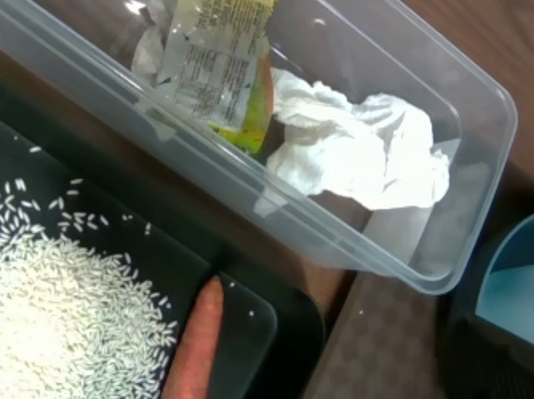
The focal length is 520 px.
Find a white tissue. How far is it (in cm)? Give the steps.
Pixel: (354, 152)
Edge pixels: (284, 130), (446, 168)
Span in pixels = sqrt((446 - 284)^2 + (168 - 130)^2) = 166 px
True span ≈ 9.7 cm
Distance from the camera = focal length * true span / span in pixels = 520 * 9.7 / 166 = 30.4 cm
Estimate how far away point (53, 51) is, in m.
0.256
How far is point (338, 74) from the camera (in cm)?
34.4
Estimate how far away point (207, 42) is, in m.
0.271
